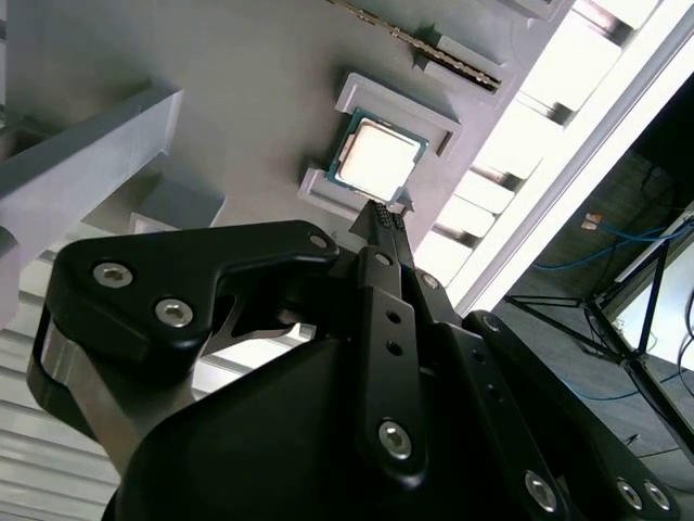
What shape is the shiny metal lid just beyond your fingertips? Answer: Roughly square with rounded corners
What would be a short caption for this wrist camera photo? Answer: Black gripper reaching toward a computer processor
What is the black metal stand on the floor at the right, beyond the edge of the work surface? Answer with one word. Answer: Tripod
To pick up the cpu located at 378,160, how wide is it across? Give it in cm. Roughly is fine. Tell me briefly. Answer: 4 cm or so.
